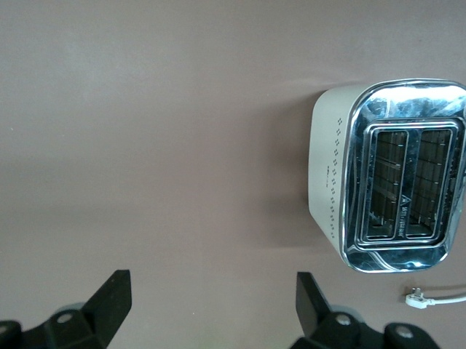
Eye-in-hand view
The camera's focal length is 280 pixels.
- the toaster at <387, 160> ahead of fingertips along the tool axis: 0.199 metres.
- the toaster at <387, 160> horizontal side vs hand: Right.
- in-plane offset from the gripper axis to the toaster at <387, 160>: Right by 0.207 metres; up by 0.056 metres.
